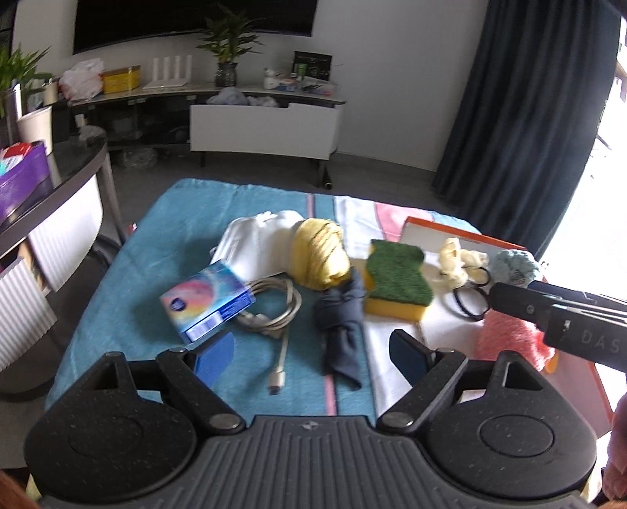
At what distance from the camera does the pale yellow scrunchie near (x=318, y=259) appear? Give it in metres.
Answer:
about 0.29 m
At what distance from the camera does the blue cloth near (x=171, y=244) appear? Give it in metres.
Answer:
about 0.33 m
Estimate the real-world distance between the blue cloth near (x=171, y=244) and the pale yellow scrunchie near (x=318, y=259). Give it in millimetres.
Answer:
about 189 mm
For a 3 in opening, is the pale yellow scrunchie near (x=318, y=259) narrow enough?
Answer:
yes
